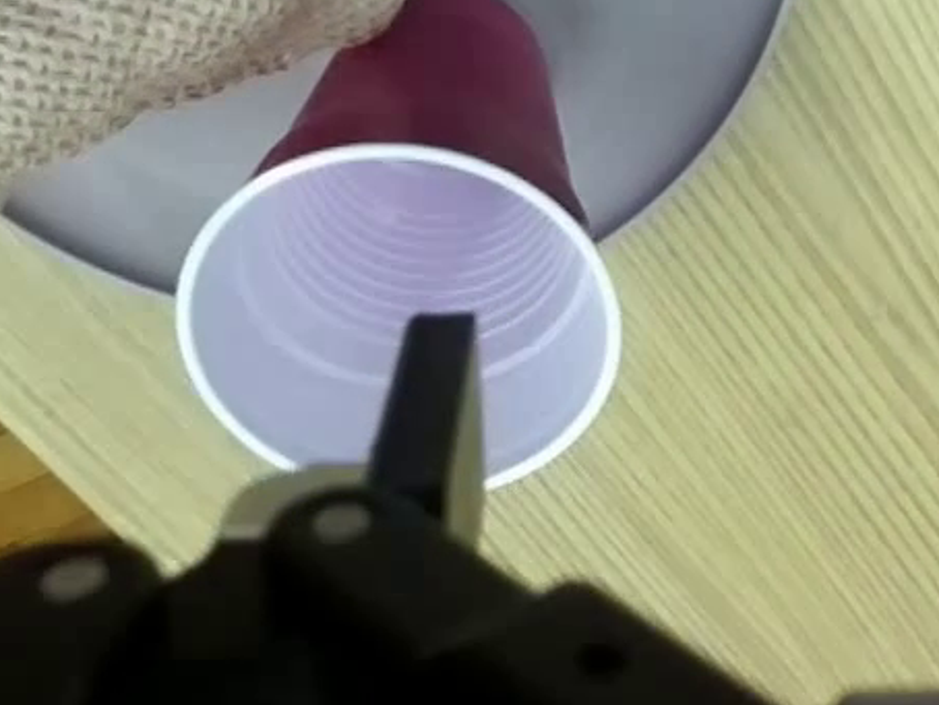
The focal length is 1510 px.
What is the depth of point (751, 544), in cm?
50.5
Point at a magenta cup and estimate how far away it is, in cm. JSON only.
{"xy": [327, 240], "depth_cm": 37.1}
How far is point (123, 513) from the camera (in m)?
0.500
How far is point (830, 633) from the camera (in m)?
0.525
